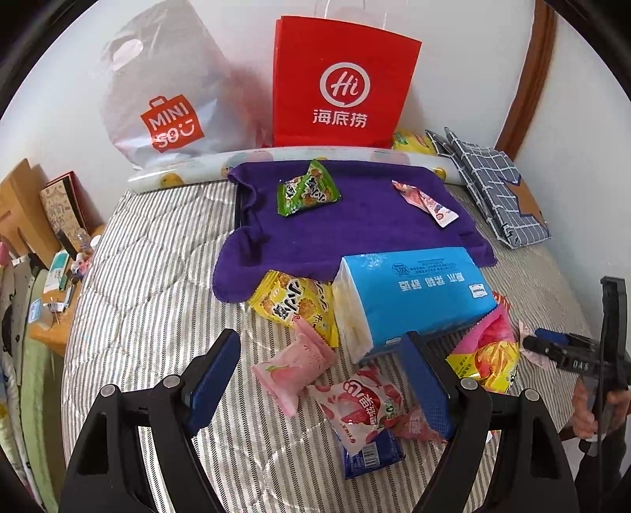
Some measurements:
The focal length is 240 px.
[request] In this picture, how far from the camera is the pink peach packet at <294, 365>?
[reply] approximately 172 mm
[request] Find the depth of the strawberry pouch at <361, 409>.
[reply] approximately 161 mm
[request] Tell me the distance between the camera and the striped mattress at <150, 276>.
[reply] approximately 239 mm
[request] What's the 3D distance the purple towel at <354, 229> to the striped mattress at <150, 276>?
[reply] approximately 267 mm
